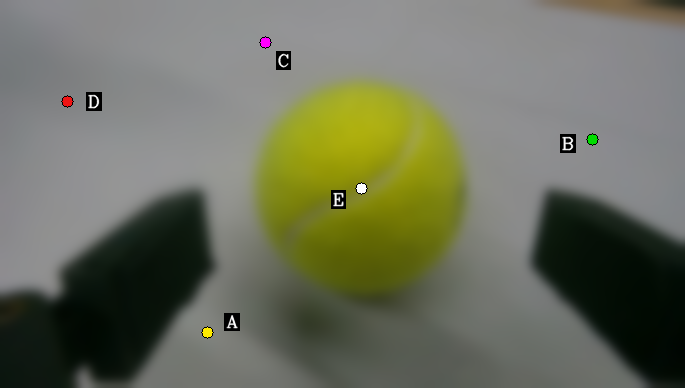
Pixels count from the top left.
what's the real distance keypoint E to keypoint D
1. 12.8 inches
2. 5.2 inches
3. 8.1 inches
3
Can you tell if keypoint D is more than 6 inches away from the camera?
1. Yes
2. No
1
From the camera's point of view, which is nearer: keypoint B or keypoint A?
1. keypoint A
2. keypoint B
1
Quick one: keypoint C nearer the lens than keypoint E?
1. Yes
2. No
2
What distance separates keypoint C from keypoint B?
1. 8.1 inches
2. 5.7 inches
1
